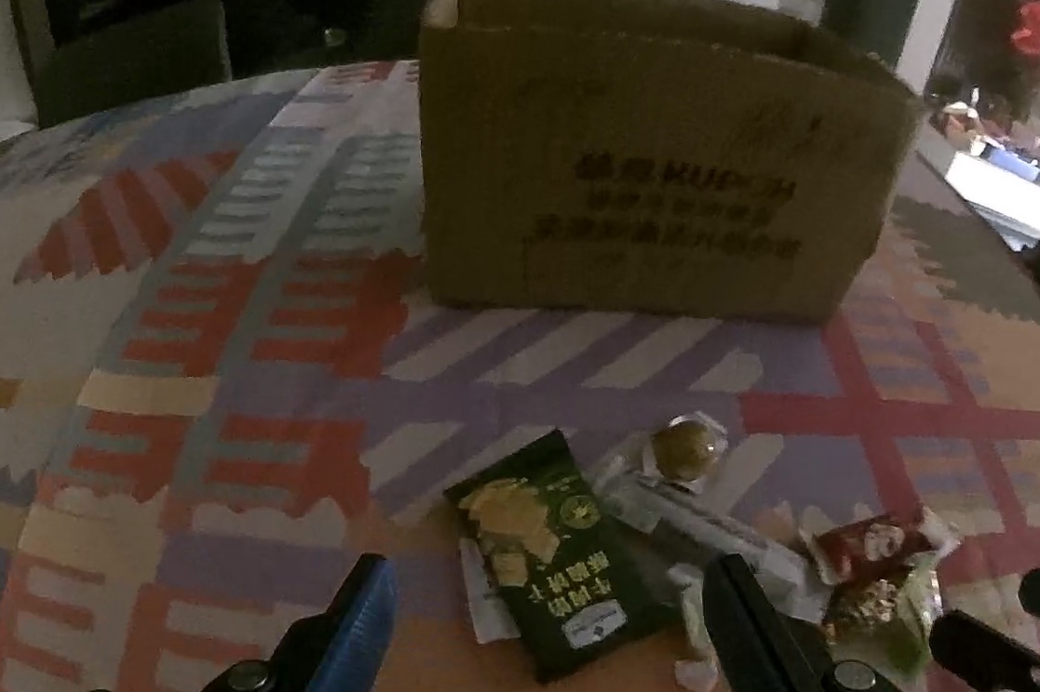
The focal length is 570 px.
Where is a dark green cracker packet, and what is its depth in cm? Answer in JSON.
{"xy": [574, 592], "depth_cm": 18.6}
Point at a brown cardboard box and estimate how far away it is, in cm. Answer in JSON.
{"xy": [627, 143], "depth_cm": 21.8}
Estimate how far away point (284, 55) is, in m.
1.22
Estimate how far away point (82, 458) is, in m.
0.22
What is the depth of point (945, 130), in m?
1.65
